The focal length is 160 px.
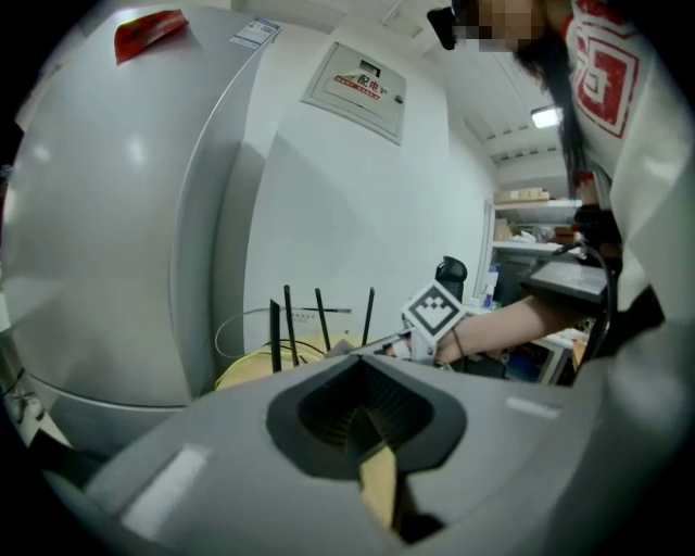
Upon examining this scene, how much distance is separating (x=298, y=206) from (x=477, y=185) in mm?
1881

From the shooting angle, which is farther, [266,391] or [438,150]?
[438,150]

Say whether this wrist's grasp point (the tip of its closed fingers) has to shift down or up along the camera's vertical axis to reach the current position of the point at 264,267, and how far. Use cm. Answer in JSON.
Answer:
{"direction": "up", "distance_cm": 7.8}

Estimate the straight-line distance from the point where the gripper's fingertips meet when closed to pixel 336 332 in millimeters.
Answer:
525

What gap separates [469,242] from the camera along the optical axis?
1.370 meters

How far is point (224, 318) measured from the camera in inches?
23.93

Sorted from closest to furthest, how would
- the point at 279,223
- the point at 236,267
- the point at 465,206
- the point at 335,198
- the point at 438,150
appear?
the point at 279,223
the point at 335,198
the point at 236,267
the point at 438,150
the point at 465,206

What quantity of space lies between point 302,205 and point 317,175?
0.125 metres

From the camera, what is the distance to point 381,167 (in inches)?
24.09

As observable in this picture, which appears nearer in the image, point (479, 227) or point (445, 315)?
point (445, 315)

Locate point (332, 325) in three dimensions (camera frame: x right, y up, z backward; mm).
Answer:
(-69, -190, -602)

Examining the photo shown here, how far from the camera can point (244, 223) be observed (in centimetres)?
59.9

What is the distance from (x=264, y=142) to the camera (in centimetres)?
57.1

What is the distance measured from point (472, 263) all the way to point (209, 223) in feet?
6.575

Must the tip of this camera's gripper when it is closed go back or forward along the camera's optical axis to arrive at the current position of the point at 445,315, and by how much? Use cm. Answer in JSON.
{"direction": "forward", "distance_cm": 7.5}

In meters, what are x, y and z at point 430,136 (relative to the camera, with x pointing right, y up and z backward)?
(0.446, 0.783, -0.703)

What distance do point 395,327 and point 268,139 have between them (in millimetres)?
1081

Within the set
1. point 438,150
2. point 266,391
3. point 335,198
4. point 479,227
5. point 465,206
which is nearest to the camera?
point 266,391

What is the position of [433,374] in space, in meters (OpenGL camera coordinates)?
(0.044, -0.053, -0.075)

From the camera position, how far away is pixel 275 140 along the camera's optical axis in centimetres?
43.4

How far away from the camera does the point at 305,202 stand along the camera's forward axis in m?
0.518

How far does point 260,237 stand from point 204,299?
0.331 m

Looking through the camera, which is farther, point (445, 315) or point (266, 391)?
point (445, 315)

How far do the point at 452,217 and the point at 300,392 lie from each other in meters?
1.518

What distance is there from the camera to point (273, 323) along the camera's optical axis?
194 millimetres

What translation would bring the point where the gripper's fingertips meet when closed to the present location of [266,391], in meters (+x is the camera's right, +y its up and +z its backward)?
(-0.047, 0.000, 0.049)

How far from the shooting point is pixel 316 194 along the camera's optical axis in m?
0.527
